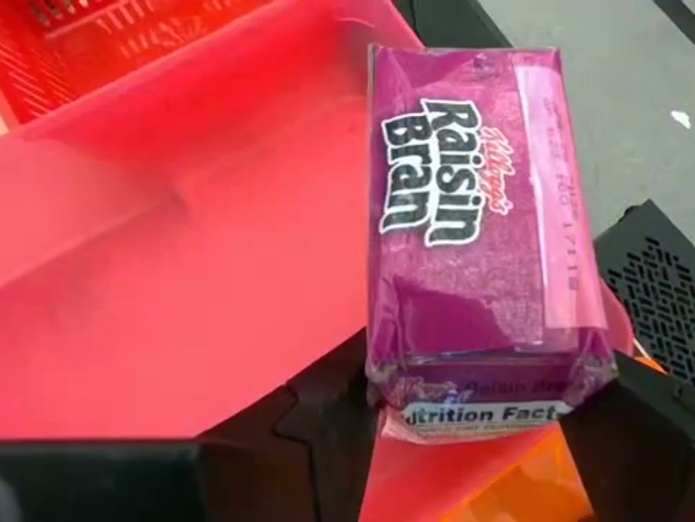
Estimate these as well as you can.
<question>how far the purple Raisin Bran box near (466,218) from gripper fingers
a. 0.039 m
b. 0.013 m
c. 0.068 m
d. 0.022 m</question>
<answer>a.</answer>
